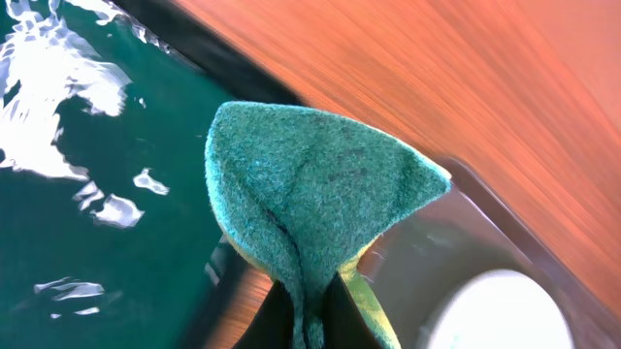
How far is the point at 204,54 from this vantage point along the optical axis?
194 millimetres

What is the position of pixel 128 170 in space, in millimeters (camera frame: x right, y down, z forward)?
(-99, -3, 170)

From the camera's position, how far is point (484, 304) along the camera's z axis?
27.9cm

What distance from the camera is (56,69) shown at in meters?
0.16

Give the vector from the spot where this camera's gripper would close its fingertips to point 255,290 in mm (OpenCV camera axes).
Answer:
(-34, 38, 101)

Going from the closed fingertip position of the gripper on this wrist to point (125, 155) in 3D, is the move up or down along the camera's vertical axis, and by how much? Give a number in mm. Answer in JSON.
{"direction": "up", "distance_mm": 45}

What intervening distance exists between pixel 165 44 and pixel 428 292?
0.26 m

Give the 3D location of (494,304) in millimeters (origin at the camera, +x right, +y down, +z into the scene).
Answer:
(167, 118, 284)

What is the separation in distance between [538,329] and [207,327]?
0.32 metres

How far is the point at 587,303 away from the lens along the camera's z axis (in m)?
0.34

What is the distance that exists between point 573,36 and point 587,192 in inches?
7.19

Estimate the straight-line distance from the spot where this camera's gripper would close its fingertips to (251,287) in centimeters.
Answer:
11.2

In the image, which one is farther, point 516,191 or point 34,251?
point 516,191

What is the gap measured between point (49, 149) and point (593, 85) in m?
0.54

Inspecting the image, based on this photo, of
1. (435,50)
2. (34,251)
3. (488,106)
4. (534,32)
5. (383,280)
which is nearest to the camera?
(34,251)

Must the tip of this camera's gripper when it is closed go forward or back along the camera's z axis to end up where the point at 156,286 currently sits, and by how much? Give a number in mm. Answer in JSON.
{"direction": "forward", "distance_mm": 76}

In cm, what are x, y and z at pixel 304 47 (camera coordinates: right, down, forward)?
(-0.5, -9.3, 22.7)

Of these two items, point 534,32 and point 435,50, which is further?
point 534,32

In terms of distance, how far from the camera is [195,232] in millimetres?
182

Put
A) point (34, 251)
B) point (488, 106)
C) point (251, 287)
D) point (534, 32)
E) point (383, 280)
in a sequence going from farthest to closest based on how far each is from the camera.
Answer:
point (534, 32) > point (488, 106) > point (383, 280) > point (251, 287) > point (34, 251)

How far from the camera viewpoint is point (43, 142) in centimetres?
15.5

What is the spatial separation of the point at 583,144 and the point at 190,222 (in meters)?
0.46

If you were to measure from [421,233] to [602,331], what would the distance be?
29.3 centimetres

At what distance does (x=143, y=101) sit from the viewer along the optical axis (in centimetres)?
17.6

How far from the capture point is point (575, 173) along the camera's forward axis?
0.37 metres

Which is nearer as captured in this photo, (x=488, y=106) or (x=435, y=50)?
(x=435, y=50)

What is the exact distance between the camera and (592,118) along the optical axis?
39.5 cm
